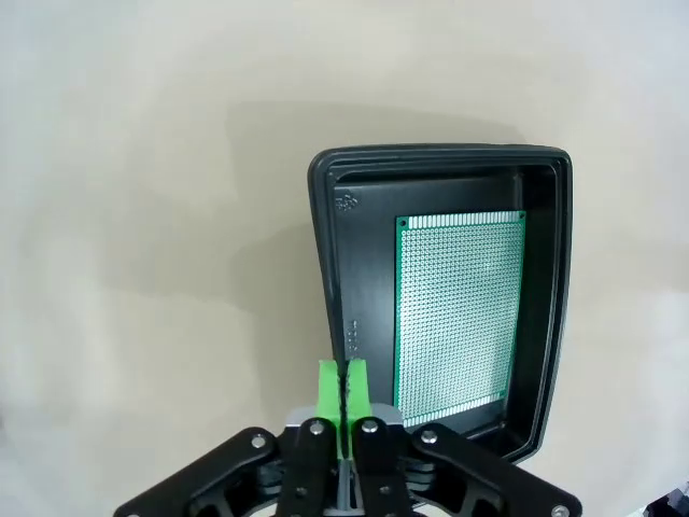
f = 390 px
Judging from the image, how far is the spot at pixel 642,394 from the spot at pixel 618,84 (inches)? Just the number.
9.7
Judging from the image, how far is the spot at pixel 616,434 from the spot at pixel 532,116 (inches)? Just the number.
10.7
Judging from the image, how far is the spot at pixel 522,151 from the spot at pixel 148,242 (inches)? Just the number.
7.4
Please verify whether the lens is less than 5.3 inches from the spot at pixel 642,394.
No.
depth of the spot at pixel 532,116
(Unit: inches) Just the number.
7.5
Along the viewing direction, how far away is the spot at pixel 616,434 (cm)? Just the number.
25.4
